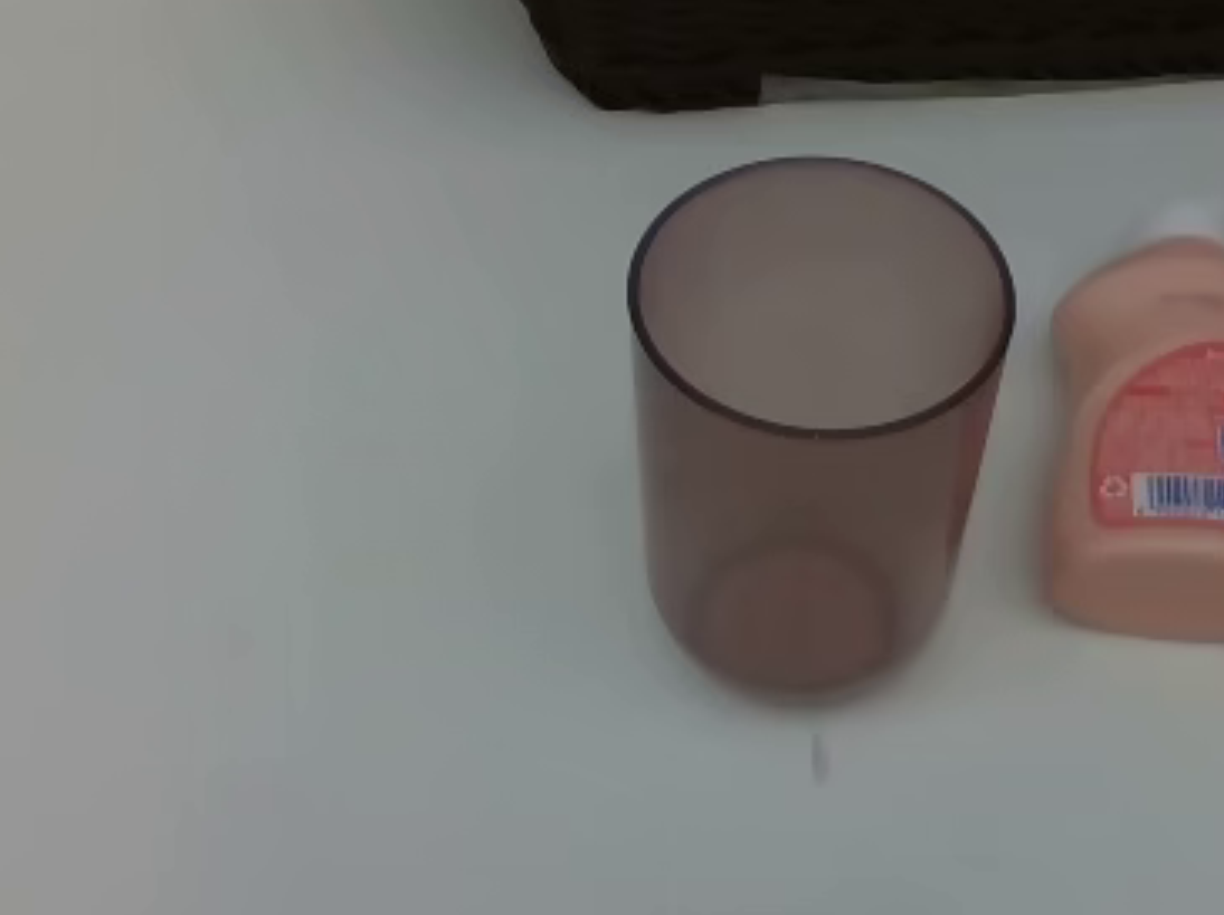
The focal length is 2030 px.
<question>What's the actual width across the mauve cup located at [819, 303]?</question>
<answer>6.2 centimeters</answer>
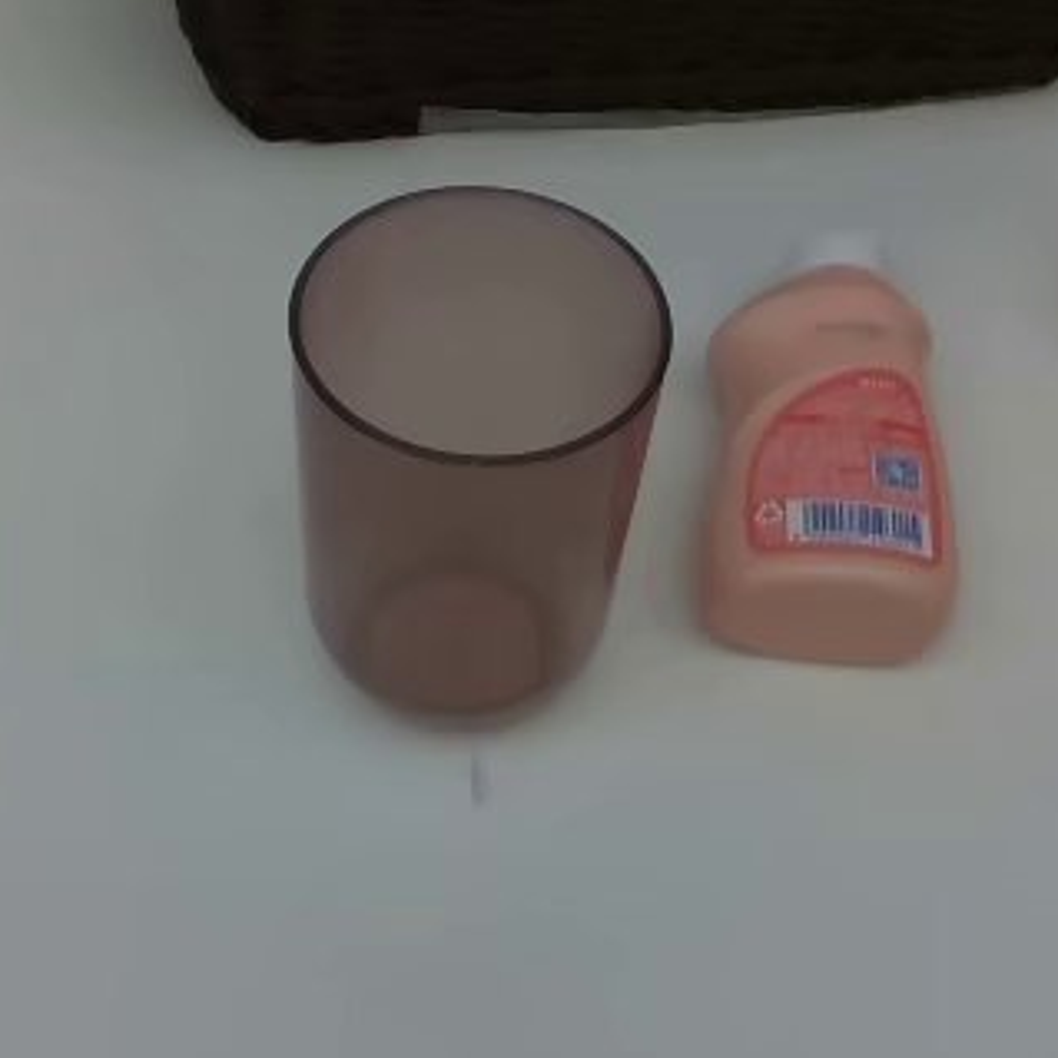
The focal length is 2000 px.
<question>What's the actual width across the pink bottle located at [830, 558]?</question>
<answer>4.6 centimeters</answer>
